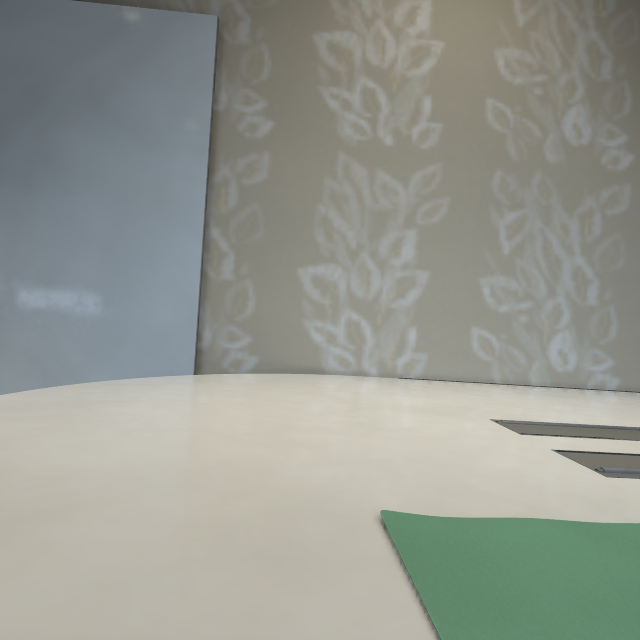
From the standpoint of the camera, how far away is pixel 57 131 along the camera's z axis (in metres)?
1.311

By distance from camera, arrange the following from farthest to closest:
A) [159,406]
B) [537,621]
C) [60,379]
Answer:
[60,379]
[159,406]
[537,621]

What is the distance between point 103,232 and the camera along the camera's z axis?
131.9 centimetres

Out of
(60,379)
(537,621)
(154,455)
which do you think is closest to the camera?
(537,621)

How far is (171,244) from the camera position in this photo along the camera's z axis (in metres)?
1.331

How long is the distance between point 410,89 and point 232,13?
53.9 centimetres

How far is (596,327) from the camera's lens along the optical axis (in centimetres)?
143.1

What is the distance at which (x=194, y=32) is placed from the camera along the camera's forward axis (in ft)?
4.380

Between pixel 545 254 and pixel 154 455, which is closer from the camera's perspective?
pixel 154 455

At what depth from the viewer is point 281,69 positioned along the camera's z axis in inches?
54.03

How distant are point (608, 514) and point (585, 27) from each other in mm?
1536

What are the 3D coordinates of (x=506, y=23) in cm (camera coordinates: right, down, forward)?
(53.8, -85.5, 141.4)

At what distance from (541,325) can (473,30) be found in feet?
2.857

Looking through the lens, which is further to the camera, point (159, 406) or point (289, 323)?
point (289, 323)

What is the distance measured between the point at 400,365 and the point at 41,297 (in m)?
0.994

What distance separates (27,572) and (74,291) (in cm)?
118.4

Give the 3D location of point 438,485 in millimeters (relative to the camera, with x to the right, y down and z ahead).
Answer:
(110, 154, 455)

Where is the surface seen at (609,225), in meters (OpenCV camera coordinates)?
(0.847, -0.276, 1.434)

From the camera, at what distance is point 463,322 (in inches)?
55.33

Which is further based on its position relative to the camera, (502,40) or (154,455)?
(502,40)

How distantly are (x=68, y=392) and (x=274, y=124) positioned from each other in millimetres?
915

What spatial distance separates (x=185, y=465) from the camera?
465 millimetres

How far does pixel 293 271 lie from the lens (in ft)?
4.508
